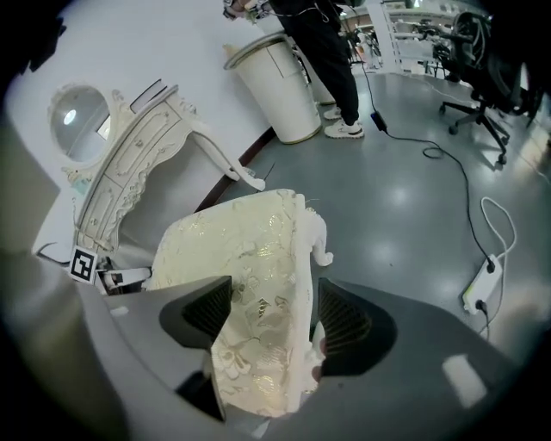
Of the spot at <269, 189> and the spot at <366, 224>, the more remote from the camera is the spot at <269, 189>.
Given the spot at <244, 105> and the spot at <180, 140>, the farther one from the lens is the spot at <244, 105>.
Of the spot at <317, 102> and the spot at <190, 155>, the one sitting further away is the spot at <317, 102>.
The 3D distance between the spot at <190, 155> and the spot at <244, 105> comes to 63.0cm.
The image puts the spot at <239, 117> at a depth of 94.8cm.
